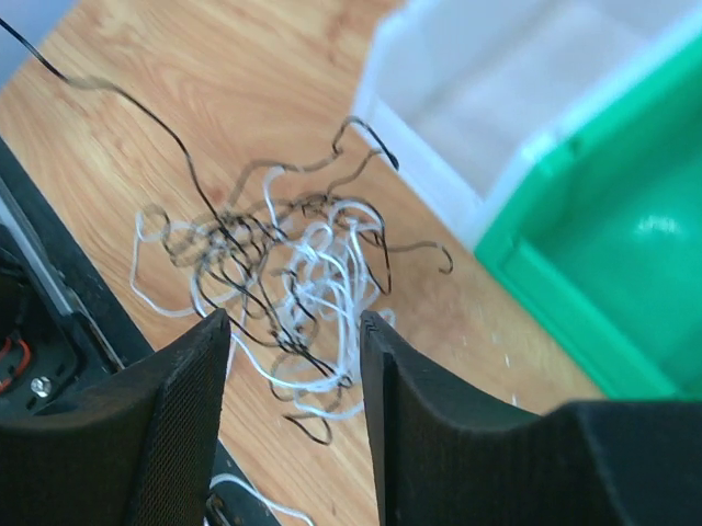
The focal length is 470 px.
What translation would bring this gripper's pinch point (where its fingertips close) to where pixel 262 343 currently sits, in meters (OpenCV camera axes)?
(-0.042, 0.036, 0.167)

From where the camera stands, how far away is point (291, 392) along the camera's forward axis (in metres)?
0.299

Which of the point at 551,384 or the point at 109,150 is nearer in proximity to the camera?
the point at 551,384

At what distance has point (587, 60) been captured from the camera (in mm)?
304

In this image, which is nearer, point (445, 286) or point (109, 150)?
point (445, 286)

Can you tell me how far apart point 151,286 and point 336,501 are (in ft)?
0.681

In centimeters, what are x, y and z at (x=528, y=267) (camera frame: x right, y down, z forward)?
(8.6, 0.2, 23.8)

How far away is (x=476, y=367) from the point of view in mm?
272

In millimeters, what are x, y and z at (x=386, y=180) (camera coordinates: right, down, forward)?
(24, -56, 323)

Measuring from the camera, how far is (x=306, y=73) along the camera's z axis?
37.2cm

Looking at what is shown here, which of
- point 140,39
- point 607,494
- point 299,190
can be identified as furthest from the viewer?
point 140,39

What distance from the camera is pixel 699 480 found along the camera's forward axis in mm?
32

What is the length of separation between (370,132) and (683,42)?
0.157 metres

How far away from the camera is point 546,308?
237 mm

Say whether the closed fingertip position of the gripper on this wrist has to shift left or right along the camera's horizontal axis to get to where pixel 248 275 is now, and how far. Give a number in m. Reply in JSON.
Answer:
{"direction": "left", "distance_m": 0.056}

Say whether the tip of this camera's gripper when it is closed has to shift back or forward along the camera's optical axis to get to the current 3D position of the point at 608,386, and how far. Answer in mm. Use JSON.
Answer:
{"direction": "forward", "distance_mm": 74}

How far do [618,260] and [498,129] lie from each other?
4.20 inches

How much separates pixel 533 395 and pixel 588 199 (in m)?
0.113

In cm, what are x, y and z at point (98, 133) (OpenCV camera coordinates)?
(-24.0, -12.4, 42.8)

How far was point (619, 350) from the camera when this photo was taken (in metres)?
0.215

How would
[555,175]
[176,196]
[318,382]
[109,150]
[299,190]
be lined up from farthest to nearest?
[109,150] → [176,196] → [299,190] → [318,382] → [555,175]

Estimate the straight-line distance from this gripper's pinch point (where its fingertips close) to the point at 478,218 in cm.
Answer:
13.8

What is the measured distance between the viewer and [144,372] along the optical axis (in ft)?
0.296

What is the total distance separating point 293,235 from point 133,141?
196 millimetres

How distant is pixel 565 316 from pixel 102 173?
38.8 centimetres

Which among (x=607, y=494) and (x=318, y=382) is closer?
(x=607, y=494)

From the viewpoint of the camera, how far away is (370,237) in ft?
1.032
